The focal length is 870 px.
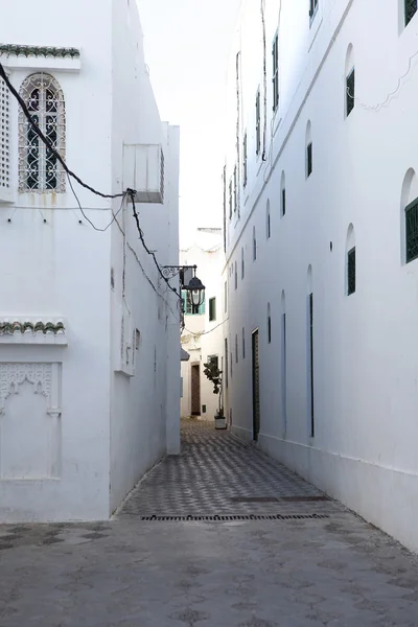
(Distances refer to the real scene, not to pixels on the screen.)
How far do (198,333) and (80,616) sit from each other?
29392 millimetres

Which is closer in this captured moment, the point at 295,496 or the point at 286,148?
the point at 295,496

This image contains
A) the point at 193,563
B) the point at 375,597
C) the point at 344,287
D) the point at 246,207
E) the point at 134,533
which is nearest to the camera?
the point at 375,597

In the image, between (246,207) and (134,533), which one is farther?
(246,207)

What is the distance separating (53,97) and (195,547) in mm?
4725

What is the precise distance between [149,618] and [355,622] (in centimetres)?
118

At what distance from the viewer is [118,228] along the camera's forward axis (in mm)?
9469

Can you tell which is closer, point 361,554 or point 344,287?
point 361,554

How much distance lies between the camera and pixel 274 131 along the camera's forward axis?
15.7 m

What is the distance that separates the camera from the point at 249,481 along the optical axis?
40.5 ft

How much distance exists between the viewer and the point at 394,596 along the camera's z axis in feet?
18.0

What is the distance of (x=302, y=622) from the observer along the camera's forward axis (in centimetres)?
493

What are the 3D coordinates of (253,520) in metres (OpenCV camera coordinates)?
(0.45, 2.11, 8.80)

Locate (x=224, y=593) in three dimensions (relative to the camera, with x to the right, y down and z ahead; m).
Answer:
(0.10, 1.82, 5.63)

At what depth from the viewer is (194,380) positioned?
3553 cm

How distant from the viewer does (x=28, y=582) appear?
19.4 feet

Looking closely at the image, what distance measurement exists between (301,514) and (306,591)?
3502mm

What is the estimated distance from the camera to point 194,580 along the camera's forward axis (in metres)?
6.01

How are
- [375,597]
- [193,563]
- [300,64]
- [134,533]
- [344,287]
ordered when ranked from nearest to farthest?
[375,597]
[193,563]
[134,533]
[344,287]
[300,64]

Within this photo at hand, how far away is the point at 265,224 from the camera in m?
17.5

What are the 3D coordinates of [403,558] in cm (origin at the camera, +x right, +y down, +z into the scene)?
(150, 189, 667)

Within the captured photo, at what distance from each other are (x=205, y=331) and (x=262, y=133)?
668 inches

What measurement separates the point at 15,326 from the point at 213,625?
4431mm
